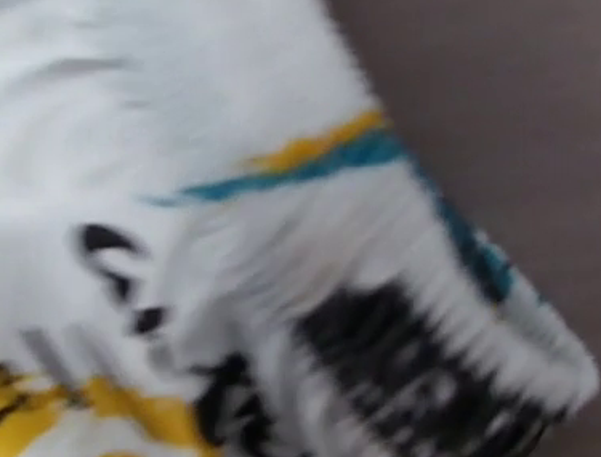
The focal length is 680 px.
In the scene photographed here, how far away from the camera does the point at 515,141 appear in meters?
0.085

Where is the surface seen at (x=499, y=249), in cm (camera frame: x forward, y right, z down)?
(8.8, 2.7, 0.3)

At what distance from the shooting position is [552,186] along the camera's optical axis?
0.084 m

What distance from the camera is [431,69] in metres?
0.087

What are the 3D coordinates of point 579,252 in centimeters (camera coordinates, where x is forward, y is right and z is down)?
(8.4, 3.7, 0.3)

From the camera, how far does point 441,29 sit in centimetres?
8.5

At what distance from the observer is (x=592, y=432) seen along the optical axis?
8.8 cm

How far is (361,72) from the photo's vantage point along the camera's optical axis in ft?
0.299

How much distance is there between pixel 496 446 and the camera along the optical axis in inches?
3.38

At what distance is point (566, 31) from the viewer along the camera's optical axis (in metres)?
0.079

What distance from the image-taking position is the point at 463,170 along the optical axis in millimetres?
88

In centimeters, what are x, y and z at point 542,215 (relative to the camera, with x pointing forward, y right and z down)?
(8.5, 3.2, -0.2)
